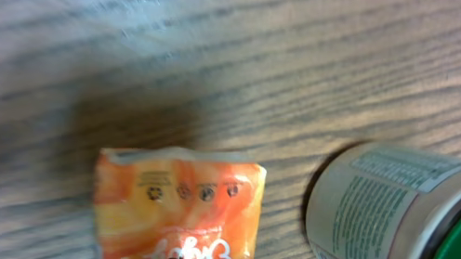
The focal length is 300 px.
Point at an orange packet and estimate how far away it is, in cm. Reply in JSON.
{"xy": [178, 198], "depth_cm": 8.7}
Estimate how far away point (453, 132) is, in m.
0.159
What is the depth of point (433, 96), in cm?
14.9
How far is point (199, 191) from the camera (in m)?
0.087
